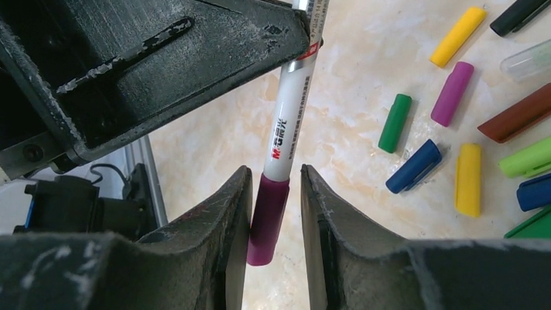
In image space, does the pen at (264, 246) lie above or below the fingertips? below
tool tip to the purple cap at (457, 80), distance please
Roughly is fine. approximately 14 centimeters
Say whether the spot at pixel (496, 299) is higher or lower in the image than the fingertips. lower
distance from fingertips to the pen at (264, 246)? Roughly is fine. approximately 3 centimeters
